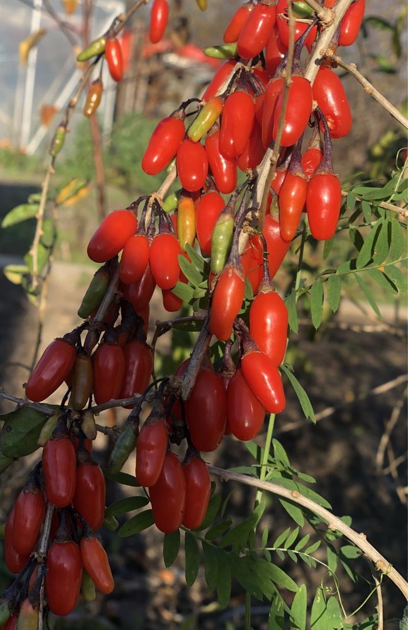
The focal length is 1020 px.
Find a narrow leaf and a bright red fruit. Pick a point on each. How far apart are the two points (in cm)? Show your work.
Narrow leaf: at (171, 547), depth: about 26.8 cm
Bright red fruit: at (207, 411), depth: about 24.9 cm
Offset across the image: about 3.9 cm
Depth offset = 26.8 - 24.9 = 1.9 cm
Total distance = sqrt(offset across the image^2 + depth offset^2) = sqrt(3.9^2 + 1.9^2) = 4.3 cm
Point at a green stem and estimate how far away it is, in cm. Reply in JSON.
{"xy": [265, 455], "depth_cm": 30.2}
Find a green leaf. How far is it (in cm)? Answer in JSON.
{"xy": [300, 394], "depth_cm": 26.8}
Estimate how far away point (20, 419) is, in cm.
25.9
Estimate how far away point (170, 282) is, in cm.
26.7
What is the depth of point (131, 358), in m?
0.275
